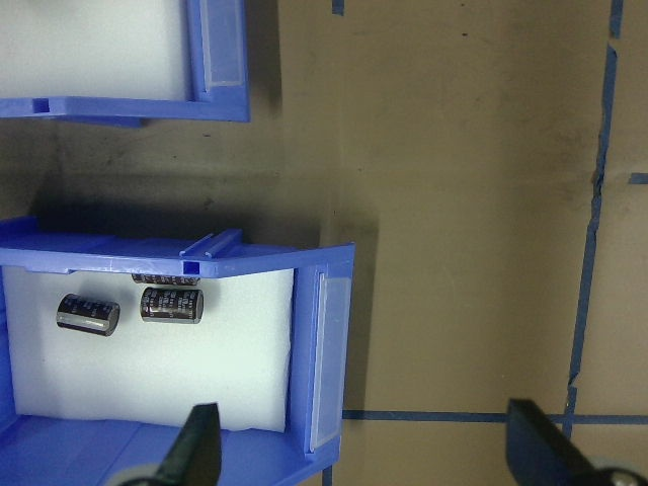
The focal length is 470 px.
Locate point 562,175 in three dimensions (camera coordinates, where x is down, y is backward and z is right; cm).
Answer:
(-6.0, -42.4, 21.2)

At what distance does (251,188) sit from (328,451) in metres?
0.241

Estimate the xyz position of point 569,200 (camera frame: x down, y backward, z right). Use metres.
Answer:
(-0.038, -0.428, 0.221)

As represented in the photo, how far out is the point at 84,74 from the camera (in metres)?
0.369

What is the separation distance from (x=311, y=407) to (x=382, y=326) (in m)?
0.109

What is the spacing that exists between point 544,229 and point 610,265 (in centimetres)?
7.4

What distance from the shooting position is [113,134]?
0.421 m

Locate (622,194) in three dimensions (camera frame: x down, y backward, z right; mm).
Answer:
(-43, -427, 269)

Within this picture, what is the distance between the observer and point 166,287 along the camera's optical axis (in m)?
0.400

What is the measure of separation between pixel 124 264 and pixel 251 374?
174 millimetres

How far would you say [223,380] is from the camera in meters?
0.425

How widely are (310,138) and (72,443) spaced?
0.337 m

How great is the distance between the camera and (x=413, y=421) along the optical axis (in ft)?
1.544

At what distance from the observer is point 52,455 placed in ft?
1.271

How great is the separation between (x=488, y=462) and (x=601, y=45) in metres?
0.410

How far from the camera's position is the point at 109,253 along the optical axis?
1.018ft

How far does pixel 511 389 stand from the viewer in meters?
0.463

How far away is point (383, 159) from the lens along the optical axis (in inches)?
16.65

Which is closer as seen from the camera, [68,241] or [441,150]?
[68,241]

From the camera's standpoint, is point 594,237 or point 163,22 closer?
point 163,22
